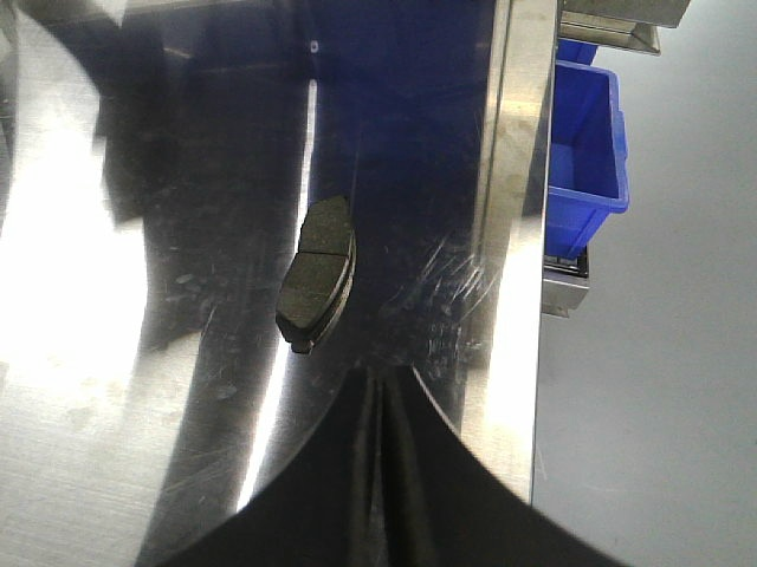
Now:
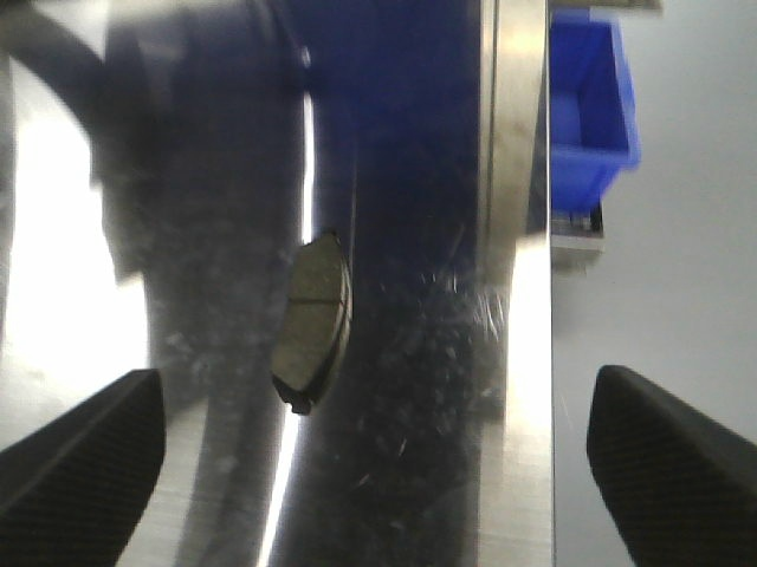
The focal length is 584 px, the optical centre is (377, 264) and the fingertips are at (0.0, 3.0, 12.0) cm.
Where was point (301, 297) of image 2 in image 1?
[310, 248]
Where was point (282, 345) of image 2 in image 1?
[289, 288]
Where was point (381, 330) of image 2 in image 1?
[381, 286]
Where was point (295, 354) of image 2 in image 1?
[301, 297]
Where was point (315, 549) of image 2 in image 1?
[304, 467]
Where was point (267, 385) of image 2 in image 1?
[271, 325]
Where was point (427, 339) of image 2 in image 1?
[425, 297]
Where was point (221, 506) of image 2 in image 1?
[217, 428]
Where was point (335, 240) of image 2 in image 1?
[345, 203]
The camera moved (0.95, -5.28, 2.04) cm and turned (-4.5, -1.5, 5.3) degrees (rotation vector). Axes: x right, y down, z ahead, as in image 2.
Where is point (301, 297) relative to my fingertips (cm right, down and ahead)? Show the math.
In image 1: (310, 248)
Lens distortion: small
Without the rotation = (310, 248) rotated by (4.5, 1.5, -5.3) degrees = (322, 208)
Shift in y = 208 - 297 = -89 px
Pixels from centre = 208 - 264 = -56 px
Depth = (focal length × move down - pixels from centre × move ahead) / shift = (584 × (-5.28) - (-56) × 2.04) / (-89) = (-3083.52 - (-114.24)) / (-89) = -2969.28 / (-89) = 33.4 cm
Right of the camera = (x - centre x) × depth / focal length = (301 - 377) × 33.4 / 584 = -4.3 cm
Down from the camera = (y - centre y) × depth / focal length = (297 - 264) × 33.4 / 584 = 1.9 cm
Offset = (right, down, depth) - fingertips = (-4.3, 1.9, 33.4) - (0.0, 3.0, 12.0) = (-4.3, -1.1, 21.4) cm
If I closed now, would that point be between the fingertips? no
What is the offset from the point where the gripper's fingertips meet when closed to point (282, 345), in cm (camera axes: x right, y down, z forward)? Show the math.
In image 1: (289, 288)
Lens distortion: small
Without the rotation = (289, 288) rotated by (4.5, 1.5, -5.3) degrees = (305, 249)
Shift in y = 249 - 345 = -96 px
Pixels from centre = 249 - 264 = -15 px
Depth = (focal length × move down - pixels from centre × move ahead) / shift = (584 × (-5.28) - (-15) × 2.04) / (-96) = (-3083.52 - (-30.6)) / (-96) = -3052.92 / (-96) = 31.8 cm
Right of the camera = (x - centre x) × depth / focal length = (282 - 377) × 31.8 / 584 = -5.2 cm
Down from the camera = (y - centre y) × depth / focal length = (345 - 264) × 31.8 / 584 = 4.4 cm
Offset = (right, down, depth) - fingertips = (-5.2, 4.4, 31.8) - (0.0, 3.0, 12.0) = (-5.2, 1.4, 19.8) cm
If I closed now, would that point be between the fingertips? no
